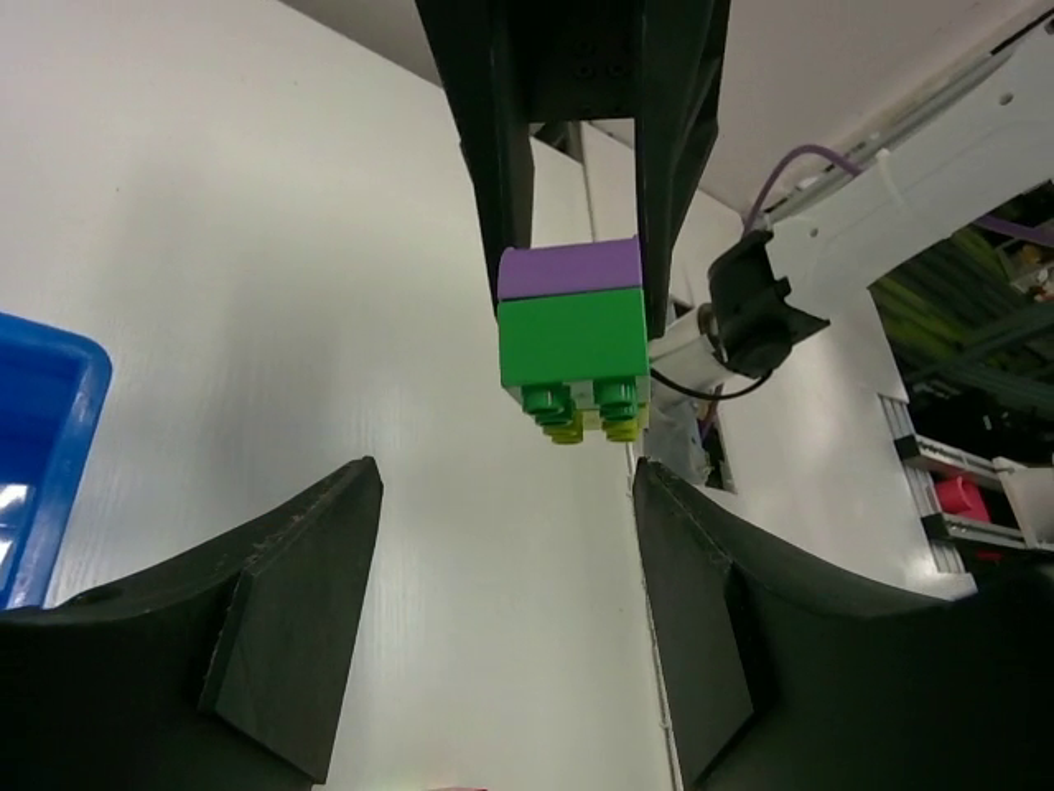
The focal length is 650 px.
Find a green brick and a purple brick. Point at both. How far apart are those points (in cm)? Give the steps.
Green brick: pixel (572, 336), depth ≈ 13.4 cm
Purple brick: pixel (601, 264), depth ≈ 14.2 cm
Gap in the image plane ≈ 1.8 cm
Depth gap = 14.2 − 13.4 = 0.8 cm
Distance = √(gap in the image plane² + depth gap²) = √(1.8² + 0.8²) = 2.0 cm
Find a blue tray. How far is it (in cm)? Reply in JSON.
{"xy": [53, 369], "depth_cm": 24.3}
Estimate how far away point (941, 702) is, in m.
0.04
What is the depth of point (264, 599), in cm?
8.8
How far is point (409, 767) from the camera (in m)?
0.33
